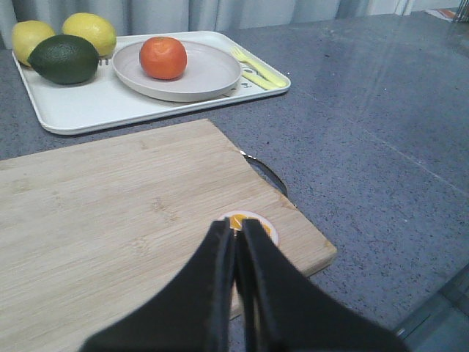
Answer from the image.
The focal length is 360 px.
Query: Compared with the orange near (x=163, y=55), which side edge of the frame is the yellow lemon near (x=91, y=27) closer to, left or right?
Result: Left
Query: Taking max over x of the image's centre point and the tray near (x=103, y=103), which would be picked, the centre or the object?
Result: The centre
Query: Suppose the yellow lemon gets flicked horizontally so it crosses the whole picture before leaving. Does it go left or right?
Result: Right
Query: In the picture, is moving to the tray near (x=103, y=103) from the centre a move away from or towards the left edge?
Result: Towards
